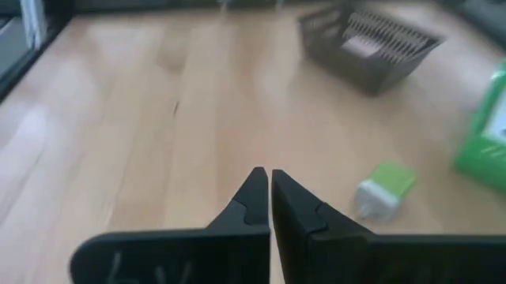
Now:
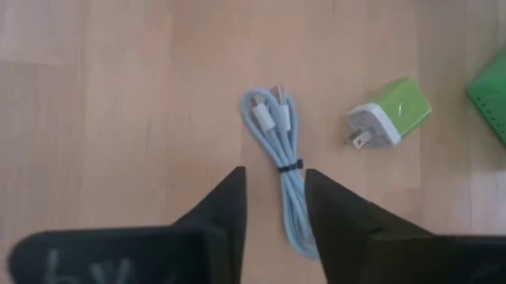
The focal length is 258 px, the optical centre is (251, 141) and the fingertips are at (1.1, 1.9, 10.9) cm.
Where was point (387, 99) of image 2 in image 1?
[375, 174]
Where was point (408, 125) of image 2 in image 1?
[399, 189]
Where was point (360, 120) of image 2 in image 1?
[361, 197]
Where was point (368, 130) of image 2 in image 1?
[368, 202]
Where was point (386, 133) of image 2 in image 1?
[382, 200]
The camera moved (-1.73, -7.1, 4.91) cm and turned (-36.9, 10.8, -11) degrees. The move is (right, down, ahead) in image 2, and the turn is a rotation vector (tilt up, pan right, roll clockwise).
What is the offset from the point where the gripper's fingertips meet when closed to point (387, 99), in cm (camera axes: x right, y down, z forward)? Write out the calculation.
Same point in image 1: (375, 174)
Lens distortion: small
With the camera's turn undone = (375, 174) rotated by (36.9, -10.8, 11) degrees = (336, 20)
Parallax in y = 20 - 99 = -79 px
Pixels from centre = 20 - 141 = -121 px
Depth = (focal length · move down - pixels from centre · move ahead) / parallax = (258 · (-7.1) - (-121) · 4.91) / (-79) = (-1831.8 - (-594.11)) / (-79) = -1237.69 / (-79) = 15.7 cm
Right of the camera = (x - centre x) · depth / focal length = (387 - 251) · 15.7 / 258 = 8.3 cm
Down from the camera = (y - centre y) · depth / focal length = (99 - 141) · 15.7 / 258 = -2.6 cm
From the fingertips = (right, down, depth) - fingertips = (8.3, -2.6, 15.7) - (1.1, 1.9, 10.9) = (7.2, -4.5, 4.8) cm
Between the fingers? no
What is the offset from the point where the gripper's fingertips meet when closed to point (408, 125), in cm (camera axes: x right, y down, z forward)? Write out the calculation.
Same point in image 1: (399, 189)
Lens distortion: small
With the camera's turn undone = (399, 189) rotated by (36.9, -10.8, 11) degrees = (351, 41)
Parallax in y = 41 - 125 = -84 px
Pixels from centre = 41 - 141 = -100 px
Depth = (focal length · move down - pixels from centre · move ahead) / parallax = (258 · (-7.1) - (-100) · 4.91) / (-84) = (-1831.8 - (-491)) / (-84) = -1340.8 / (-84) = 16.0 cm
Right of the camera = (x - centre x) · depth / focal length = (408 - 251) · 16.0 / 258 = 9.7 cm
Down from the camera = (y - centre y) · depth / focal length = (125 - 141) · 16.0 / 258 = -1.0 cm
From the fingertips = (right, down, depth) - fingertips = (9.7, -1.0, 16.0) - (1.1, 1.9, 10.9) = (8.6, -2.9, 5.1) cm
Between the fingers? no
